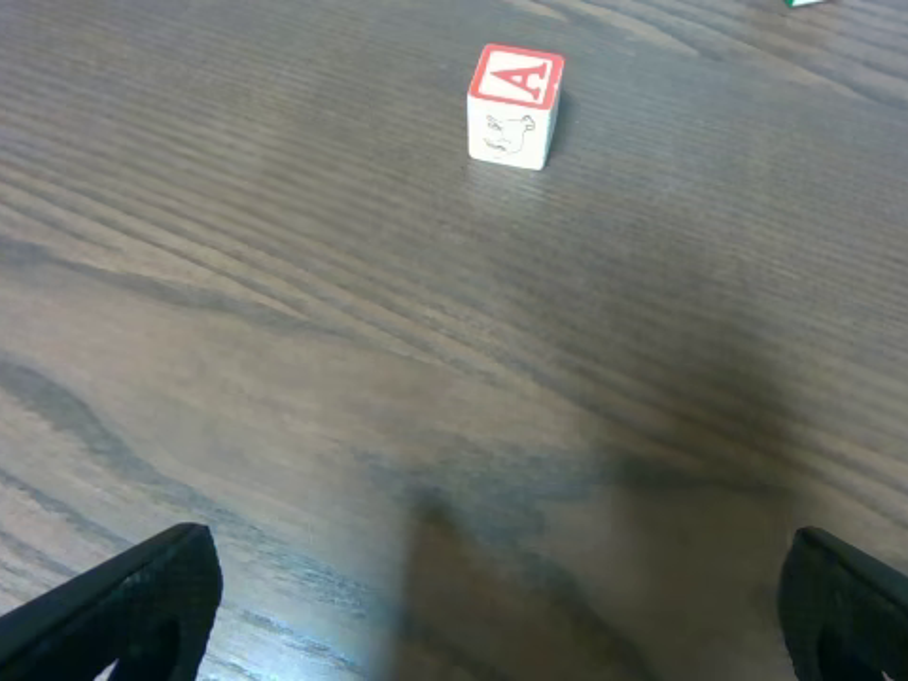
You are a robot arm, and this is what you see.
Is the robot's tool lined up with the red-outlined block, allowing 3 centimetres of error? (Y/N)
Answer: N
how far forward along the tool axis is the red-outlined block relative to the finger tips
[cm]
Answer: 16.9
